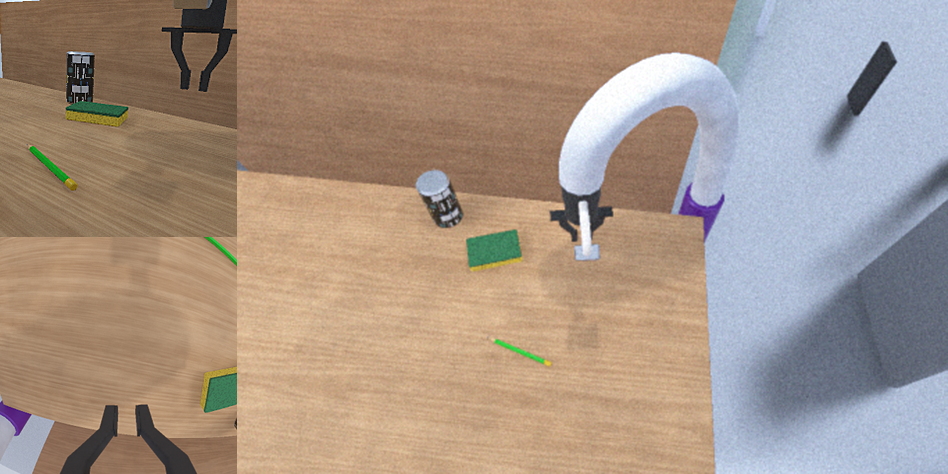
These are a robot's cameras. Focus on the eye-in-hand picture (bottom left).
gripper advance needed to reach the sponge (centimetres):
6
claw alignment to the pencil (centimetres):
12 to the right, 19 up
L/R offset from the fingertips to the sponge (centimetres):
16 to the right
